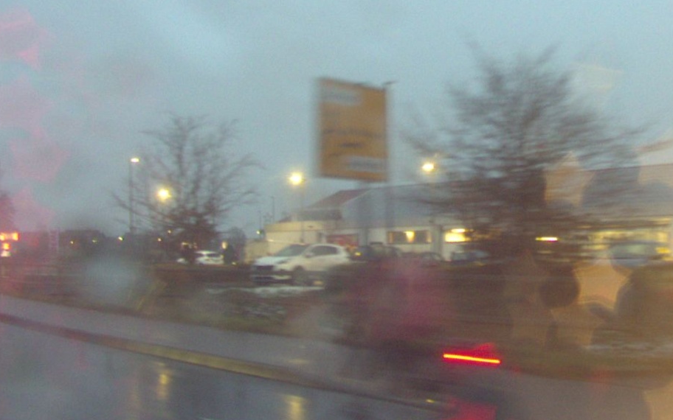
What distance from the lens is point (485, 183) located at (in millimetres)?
17625

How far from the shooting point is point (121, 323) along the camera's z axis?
1611cm

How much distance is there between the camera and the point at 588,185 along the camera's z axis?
16976 mm

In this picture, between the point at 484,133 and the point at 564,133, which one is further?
the point at 484,133

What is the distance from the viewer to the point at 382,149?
11708 mm

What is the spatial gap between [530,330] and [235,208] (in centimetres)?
2303

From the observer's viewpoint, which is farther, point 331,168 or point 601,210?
point 601,210

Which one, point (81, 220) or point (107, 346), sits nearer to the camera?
point (107, 346)

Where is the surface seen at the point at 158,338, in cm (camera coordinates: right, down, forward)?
(-320, 225, 1327)

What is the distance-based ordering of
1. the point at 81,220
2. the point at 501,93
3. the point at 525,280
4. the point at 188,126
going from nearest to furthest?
the point at 525,280
the point at 501,93
the point at 188,126
the point at 81,220

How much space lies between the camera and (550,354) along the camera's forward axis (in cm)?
922

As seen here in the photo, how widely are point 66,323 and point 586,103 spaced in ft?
40.0

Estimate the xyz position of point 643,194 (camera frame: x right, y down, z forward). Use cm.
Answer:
(742, -38, 1761)

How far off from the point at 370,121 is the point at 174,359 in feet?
15.4

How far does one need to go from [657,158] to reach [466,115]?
451cm

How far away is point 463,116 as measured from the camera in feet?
59.9

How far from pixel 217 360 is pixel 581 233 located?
1069 cm

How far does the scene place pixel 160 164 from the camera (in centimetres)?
3090

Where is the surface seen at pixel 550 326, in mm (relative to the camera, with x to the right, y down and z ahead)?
(2728, 1433, 9215)

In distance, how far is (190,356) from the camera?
428 inches

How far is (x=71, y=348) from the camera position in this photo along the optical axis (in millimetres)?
13366

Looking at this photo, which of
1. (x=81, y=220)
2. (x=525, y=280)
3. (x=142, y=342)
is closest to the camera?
(x=525, y=280)

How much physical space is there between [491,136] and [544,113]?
158cm
